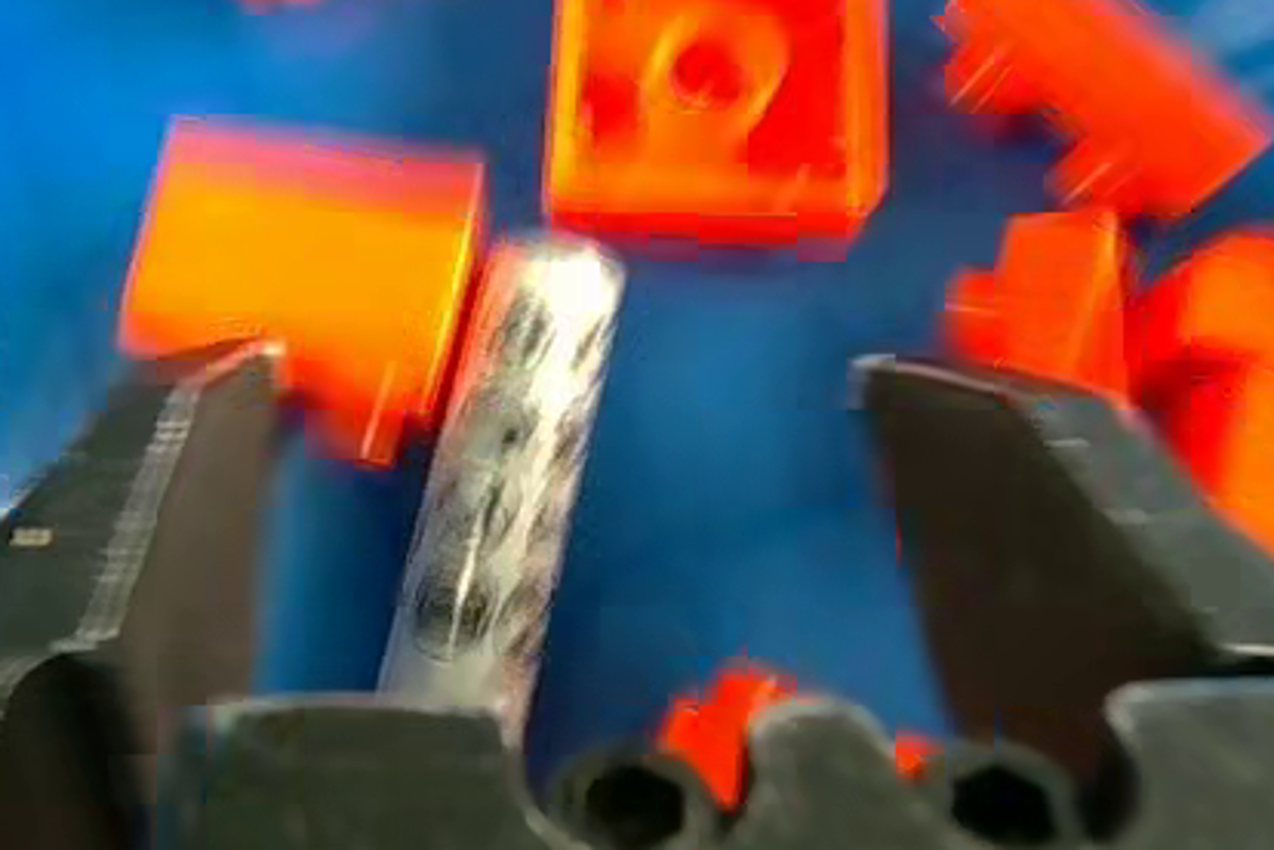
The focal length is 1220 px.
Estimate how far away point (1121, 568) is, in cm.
7.0
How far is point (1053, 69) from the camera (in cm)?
12.3
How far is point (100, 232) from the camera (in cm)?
13.5
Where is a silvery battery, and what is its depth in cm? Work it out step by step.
Location: (478, 589)
Opposite edges: (435, 464), (573, 495)
Size in the image = √((573 - 435)² + (495 - 464)²) = 141 px
Real size ≈ 1.3 cm
Distance = focal length × real size / size in the image = 1220 × 1.3 / 141 = 11.2 cm
